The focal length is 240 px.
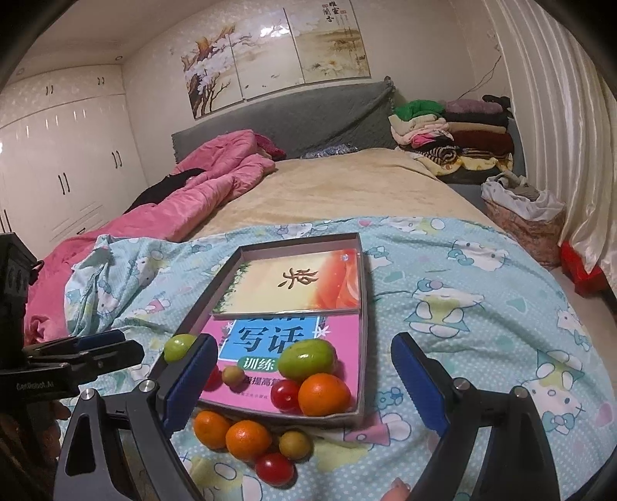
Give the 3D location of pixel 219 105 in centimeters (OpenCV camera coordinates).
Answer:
(-85.8, -162.9, 181.7)

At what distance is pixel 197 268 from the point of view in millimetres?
447

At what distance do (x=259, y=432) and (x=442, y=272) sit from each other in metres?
0.299

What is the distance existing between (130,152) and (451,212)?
10.276 feet

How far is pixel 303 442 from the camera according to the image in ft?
0.495

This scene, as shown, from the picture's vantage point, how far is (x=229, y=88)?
67.45 inches

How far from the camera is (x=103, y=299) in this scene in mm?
344

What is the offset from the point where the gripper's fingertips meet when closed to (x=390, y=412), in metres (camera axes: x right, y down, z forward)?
(0.070, 0.085, 0.036)

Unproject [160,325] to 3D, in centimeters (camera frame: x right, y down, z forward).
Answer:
(-21.7, 8.3, 29.9)

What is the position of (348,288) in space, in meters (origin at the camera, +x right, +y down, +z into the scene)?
(0.054, 0.024, 0.299)

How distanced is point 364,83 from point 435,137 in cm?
89.4

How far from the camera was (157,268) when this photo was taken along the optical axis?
1.619ft

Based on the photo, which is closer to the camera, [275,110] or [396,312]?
[396,312]

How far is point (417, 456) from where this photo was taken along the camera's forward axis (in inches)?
4.91

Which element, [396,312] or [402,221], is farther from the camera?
[402,221]

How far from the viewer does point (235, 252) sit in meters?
0.423

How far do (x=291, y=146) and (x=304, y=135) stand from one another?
14.7 cm

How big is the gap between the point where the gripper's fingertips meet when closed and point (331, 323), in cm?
14.4

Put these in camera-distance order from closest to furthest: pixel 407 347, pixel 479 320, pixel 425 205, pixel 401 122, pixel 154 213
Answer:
1. pixel 407 347
2. pixel 479 320
3. pixel 425 205
4. pixel 154 213
5. pixel 401 122

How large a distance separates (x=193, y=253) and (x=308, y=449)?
0.495 meters

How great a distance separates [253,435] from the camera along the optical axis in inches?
5.85

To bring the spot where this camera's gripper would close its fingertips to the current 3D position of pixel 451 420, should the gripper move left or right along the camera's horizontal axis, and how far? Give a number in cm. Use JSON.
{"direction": "right", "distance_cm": 4.4}

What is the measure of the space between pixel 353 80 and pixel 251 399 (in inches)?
91.40

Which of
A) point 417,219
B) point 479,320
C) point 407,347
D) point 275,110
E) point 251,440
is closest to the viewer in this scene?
point 407,347

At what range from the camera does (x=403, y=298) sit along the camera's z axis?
265 mm

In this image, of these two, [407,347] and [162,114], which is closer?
[407,347]

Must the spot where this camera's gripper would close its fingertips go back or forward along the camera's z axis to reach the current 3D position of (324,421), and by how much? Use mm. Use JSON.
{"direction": "forward", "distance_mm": 19}
